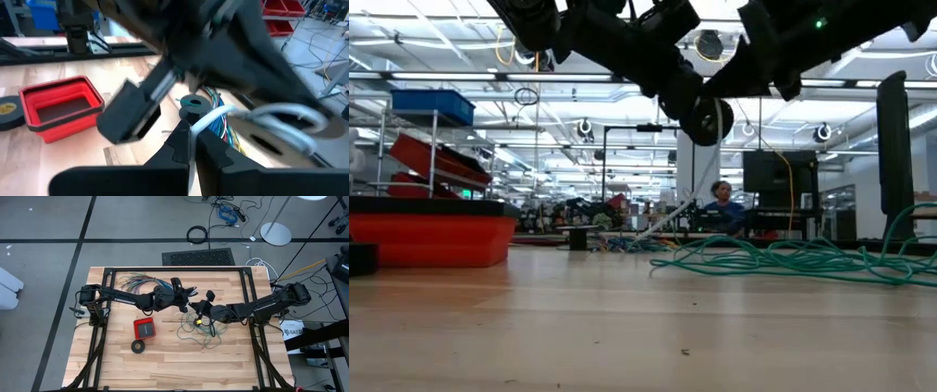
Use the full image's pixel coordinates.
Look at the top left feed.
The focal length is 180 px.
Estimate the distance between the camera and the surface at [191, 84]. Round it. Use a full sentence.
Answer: The estimated depth of the surface at [191, 84] from the camera is 12 centimeters.
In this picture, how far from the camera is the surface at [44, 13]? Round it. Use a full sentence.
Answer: The estimated depth of the surface at [44, 13] from the camera is 150 centimeters.
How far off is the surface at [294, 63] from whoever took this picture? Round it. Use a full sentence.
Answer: The surface at [294, 63] lies at roughly 281 centimeters from the camera.
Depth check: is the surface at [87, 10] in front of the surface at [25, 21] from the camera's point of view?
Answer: Yes.
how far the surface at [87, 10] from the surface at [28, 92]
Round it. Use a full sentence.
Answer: The real-world distance between the surface at [87, 10] and the surface at [28, 92] is approximately 24 centimeters.
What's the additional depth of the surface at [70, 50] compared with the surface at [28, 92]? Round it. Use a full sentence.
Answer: Behind the surface at [28, 92], at a greater camera distance, sits the surface at [70, 50], by 18 centimeters.
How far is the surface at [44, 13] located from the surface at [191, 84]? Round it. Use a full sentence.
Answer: The 3D distance between the surface at [44, 13] and the surface at [191, 84] comes to 193 centimeters.
